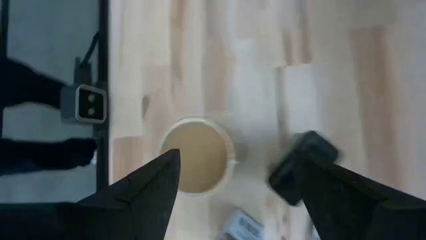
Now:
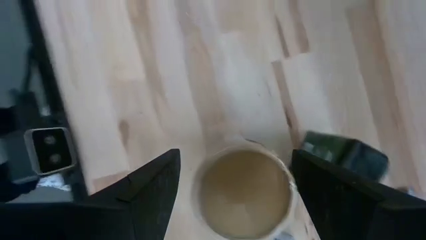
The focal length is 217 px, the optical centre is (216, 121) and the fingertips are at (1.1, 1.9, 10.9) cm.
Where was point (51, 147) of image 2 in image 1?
[91, 103]
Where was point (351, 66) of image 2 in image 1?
[348, 80]
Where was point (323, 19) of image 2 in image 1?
[329, 36]
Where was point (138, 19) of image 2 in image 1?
[175, 21]
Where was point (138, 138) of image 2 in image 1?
[155, 111]
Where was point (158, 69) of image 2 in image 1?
[181, 61]
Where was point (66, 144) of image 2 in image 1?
[102, 104]
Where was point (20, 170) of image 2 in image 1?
[67, 113]
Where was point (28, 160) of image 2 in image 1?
[74, 107]
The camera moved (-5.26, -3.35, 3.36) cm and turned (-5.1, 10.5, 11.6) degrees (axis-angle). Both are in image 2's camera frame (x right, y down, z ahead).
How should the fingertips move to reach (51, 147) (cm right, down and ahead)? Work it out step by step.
Same point in image 1: (91, 103)
Lens distortion: small
Without the rotation = (91, 103) rotated by (5.1, -10.5, -11.6) degrees = (27, 113)
Shift in y = 113 - 147 = -34 px
Pixels from centre = 113 - 121 = -8 px
Depth = (focal length * move down - pixels from centre * move ahead) / shift = (217 * (-3.35) - (-8) * 3.36) / (-34) = (-726.95 - (-26.88)) / (-34) = -700.07 / (-34) = 20.6 cm
Right of the camera: about -15.9 cm
Down from the camera: about 2.5 cm
Offset = (right, down, depth) - fingertips = (-15.9, 2.5, 20.6) - (1.1, 1.9, 10.9) = (-17.0, 0.6, 9.7) cm
Between the fingers? no
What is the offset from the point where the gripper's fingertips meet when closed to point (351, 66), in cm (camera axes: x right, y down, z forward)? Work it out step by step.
Same point in image 1: (348, 80)
Lens distortion: small
Without the rotation = (348, 80) rotated by (5.1, -10.5, -11.6) degrees = (289, 43)
Shift in x = 289 - 351 = -62 px
Pixels from centre = 289 - 216 = 73 px
Depth = (focal length * move right - pixels from centre * move ahead) / shift = (217 * (-5.26) - 73 * 3.36) / (-62) = (-1141.42 - 245.28) / (-62) = -1386.7 / (-62) = 22.4 cm
Right of the camera: about 14.2 cm
Down from the camera: about -5.7 cm
Offset = (right, down, depth) - fingertips = (14.2, -5.7, 22.4) - (1.1, 1.9, 10.9) = (13.1, -7.6, 11.5) cm
Between the fingers? no
